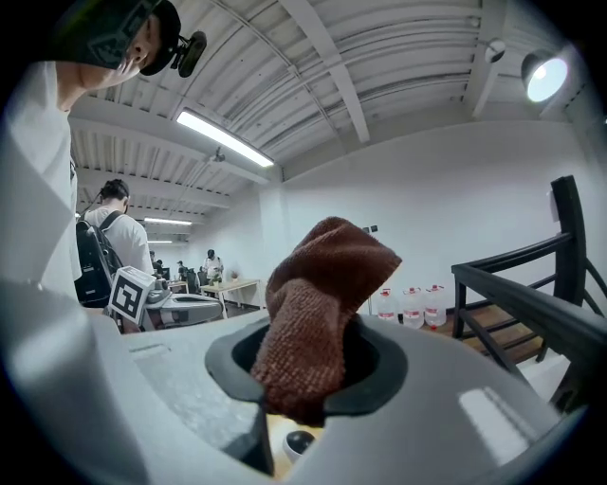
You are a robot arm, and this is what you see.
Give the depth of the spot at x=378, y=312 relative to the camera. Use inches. 71.3
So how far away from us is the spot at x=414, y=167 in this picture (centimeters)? 161.1
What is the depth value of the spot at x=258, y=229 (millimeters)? 3197
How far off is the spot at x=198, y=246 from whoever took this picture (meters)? 4.837
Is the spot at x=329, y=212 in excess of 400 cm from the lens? Nope.
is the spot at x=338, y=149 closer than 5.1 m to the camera Yep.
